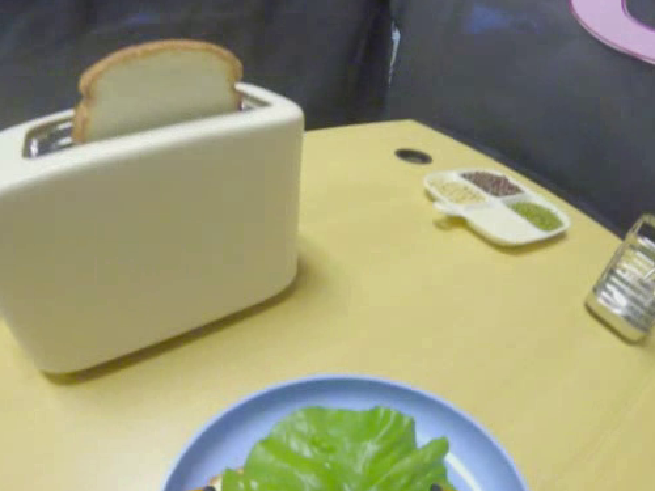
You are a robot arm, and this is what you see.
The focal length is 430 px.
how far away is the surface at [482, 305] from the camera in this shot
Write numbers in words. Answer: Thirty-six centimetres.
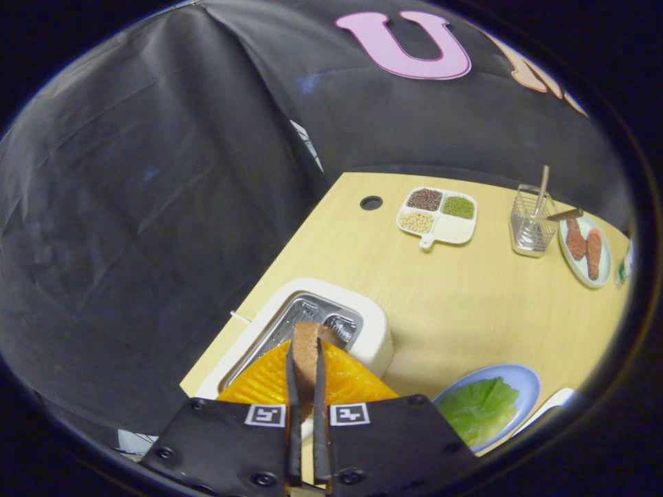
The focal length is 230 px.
how far away is the surface at [302, 94] from the camera in this shot
Write numbers in words. Answer: Fifty-one centimetres.
